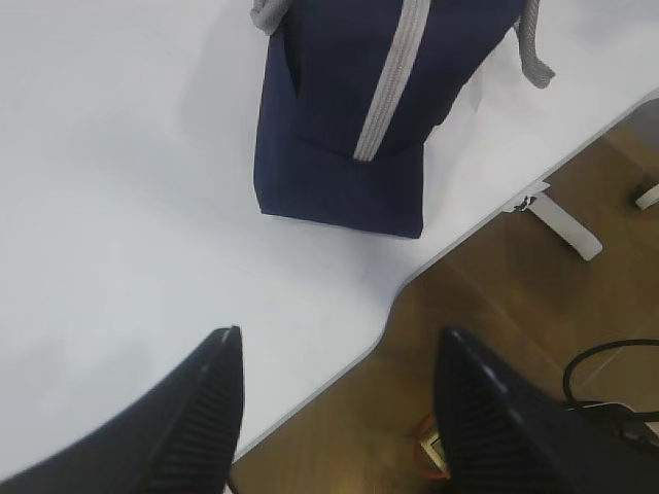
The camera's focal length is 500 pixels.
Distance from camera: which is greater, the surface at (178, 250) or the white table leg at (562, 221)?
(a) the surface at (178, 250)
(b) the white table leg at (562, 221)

(b) the white table leg at (562, 221)

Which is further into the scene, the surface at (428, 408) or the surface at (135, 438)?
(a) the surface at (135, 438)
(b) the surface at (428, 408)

(b) the surface at (428, 408)

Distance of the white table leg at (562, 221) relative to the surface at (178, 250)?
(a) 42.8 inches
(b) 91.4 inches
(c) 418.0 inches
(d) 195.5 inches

(a) 42.8 inches

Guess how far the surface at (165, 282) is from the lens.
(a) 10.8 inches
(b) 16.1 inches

(b) 16.1 inches

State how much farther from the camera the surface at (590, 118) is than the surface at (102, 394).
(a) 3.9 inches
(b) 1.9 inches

(a) 3.9 inches

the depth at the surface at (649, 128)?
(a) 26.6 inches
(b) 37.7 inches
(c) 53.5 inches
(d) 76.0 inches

(c) 53.5 inches

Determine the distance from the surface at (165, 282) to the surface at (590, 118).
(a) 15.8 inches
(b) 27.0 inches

(a) 15.8 inches

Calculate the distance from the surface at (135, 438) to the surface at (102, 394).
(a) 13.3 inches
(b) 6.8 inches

(a) 13.3 inches

